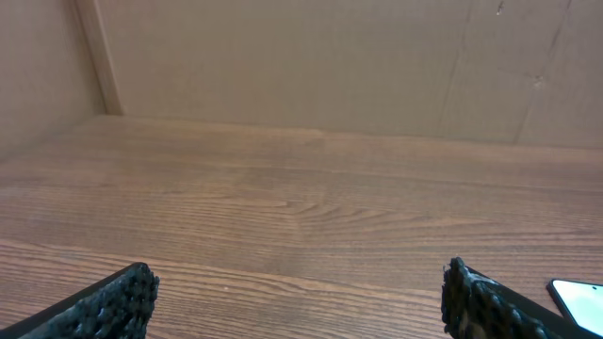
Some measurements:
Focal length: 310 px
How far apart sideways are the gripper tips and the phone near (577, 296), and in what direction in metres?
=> Right 0.252 meters
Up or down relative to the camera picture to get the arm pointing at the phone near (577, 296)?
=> Down
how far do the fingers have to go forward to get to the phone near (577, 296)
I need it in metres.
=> About 0.129 meters
